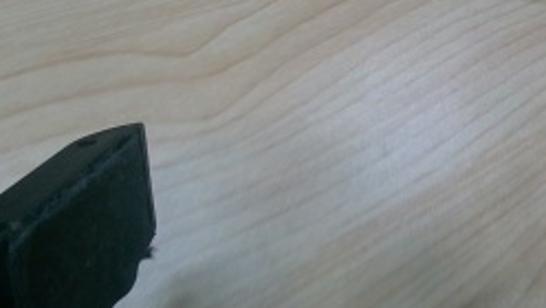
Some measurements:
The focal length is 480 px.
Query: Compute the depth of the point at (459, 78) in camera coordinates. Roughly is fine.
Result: Approx. 0.15 metres.
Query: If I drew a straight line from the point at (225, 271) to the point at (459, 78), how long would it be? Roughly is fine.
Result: Approx. 0.09 metres.
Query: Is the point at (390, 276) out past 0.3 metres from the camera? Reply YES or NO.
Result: NO.
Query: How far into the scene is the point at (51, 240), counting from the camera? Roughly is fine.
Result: Approx. 0.07 metres.
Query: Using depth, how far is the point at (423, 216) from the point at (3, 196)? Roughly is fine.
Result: Approx. 0.09 metres.
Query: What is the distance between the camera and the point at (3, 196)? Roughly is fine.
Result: Approx. 0.07 metres.
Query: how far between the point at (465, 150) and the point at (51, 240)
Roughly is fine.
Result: Approx. 0.11 metres.
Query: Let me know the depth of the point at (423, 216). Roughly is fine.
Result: Approx. 0.12 metres.
